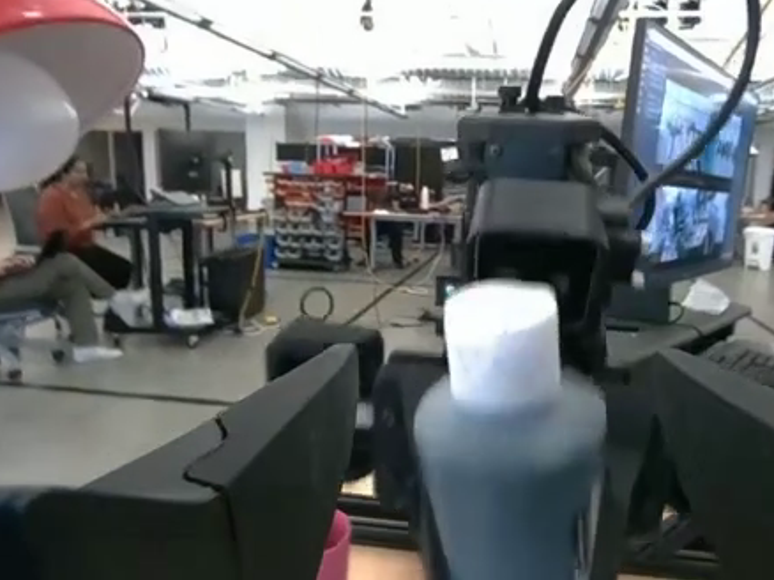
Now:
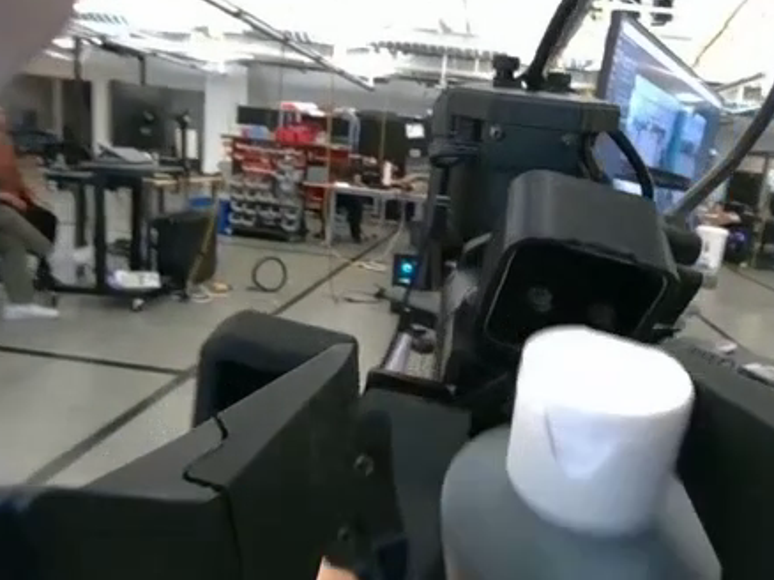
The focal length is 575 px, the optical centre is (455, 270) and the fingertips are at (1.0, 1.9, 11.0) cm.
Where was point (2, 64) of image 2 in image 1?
[84, 120]
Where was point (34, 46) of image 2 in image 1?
[107, 101]
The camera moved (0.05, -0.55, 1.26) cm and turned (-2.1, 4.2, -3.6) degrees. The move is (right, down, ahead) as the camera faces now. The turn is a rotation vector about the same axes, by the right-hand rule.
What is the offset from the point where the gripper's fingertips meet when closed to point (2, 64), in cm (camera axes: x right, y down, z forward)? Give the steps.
Same point in image 1: (84, 120)
Lens distortion: small
Without the rotation = (84, 120) rotated by (2.1, -4.2, 3.6) degrees = (28, 63)
Disparity in x = 28 - 2 = 26 px
Pixels from centre = 28 - 455 = -427 px
Depth = (focal length * move right - pixels from centre * move ahead) / disparity = (575 * 0.05 - (-427) * 1.26) / 26 = (28.75 - (-538.02)) / 26 = 566.77 / 26 = 21.8 cm
Right of the camera ≈ -17.4 cm
Down from the camera ≈ -7.9 cm
From the fingertips = (right, down, depth) - fingertips = (-17.4, -7.9, 21.8) - (1.0, 1.9, 11.0) = (-18.4, -9.8, 10.8) cm
Between the fingers? no
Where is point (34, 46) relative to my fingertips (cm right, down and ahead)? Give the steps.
Same point in image 1: (107, 101)
Lens distortion: small, but the shift is too small to rely on once the turn is undone
Depth ≈ 22.2 cm
Right of the camera ≈ -16.5 cm
Down from the camera ≈ -8.8 cm
From the fingertips = (right, down, depth) - fingertips = (-16.5, -8.8, 22.2) - (1.0, 1.9, 11.0) = (-17.5, -10.7, 11.2) cm
Between the fingers? no
